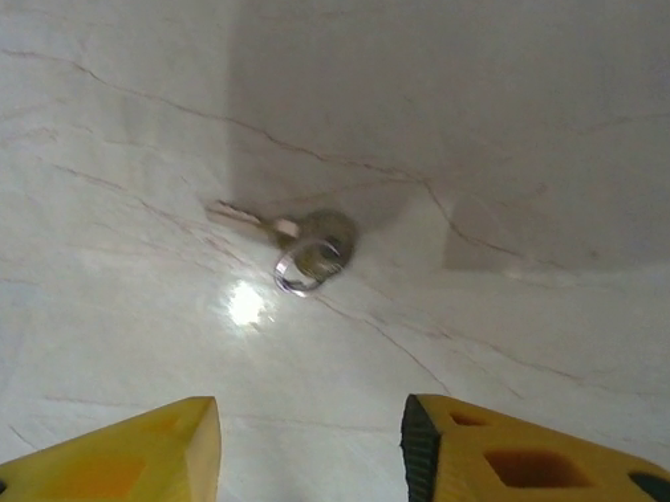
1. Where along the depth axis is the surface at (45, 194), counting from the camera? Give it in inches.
4.6in.
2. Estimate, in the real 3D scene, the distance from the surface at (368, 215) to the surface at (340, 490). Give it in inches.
3.3in.
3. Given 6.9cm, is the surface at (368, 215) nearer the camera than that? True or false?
False.
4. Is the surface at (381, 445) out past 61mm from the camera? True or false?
True.
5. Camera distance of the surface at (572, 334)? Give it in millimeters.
122mm.
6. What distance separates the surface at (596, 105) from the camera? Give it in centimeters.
10.2cm.
